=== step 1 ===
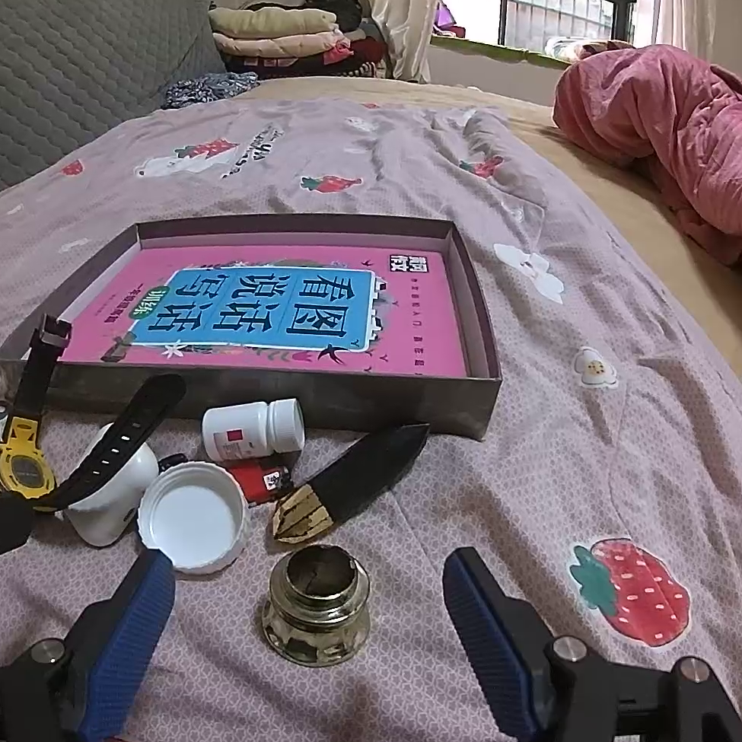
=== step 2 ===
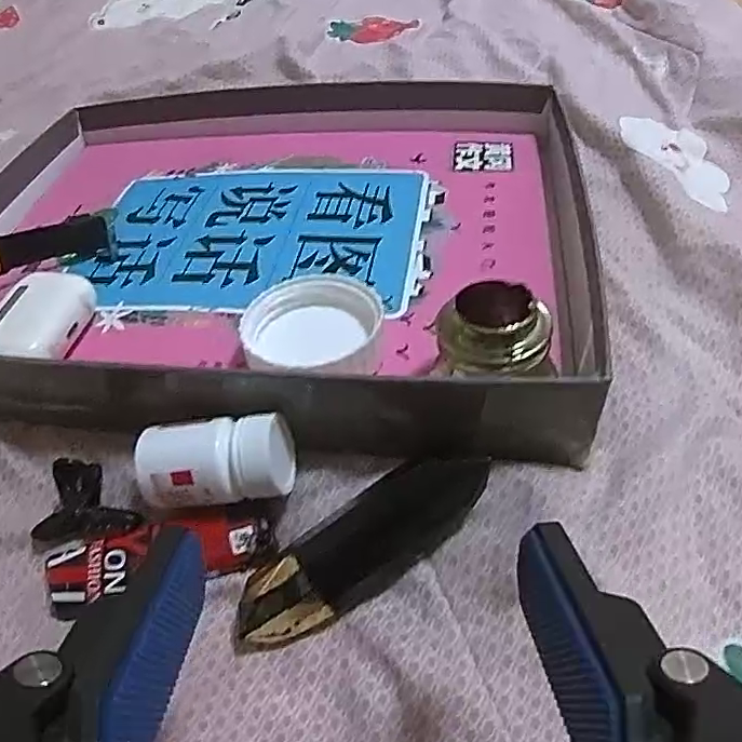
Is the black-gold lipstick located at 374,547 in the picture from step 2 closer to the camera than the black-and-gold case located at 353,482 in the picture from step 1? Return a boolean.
true
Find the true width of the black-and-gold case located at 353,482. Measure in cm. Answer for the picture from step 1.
2.7
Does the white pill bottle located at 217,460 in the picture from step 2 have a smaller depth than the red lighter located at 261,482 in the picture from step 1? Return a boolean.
true
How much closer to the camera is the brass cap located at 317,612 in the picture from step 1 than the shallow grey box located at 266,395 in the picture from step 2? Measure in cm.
4.5
